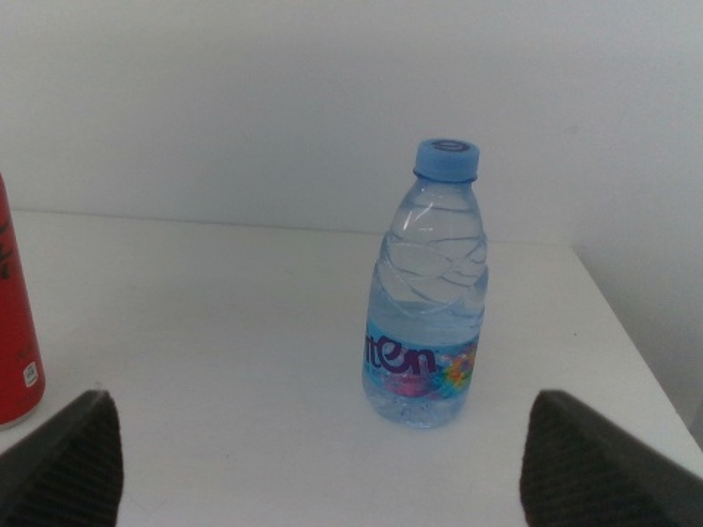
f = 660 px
<question>Compute the lateral displacement of the bottle at [429, 270] from the center of the fingertips.</question>
<answer>0.066 m to the right</answer>
<question>Would the bottle at [429, 270] remain out ahead of the end effector after it moves 0.4 m forward? Write 1 for yes and 0 for no.</question>
<answer>0</answer>
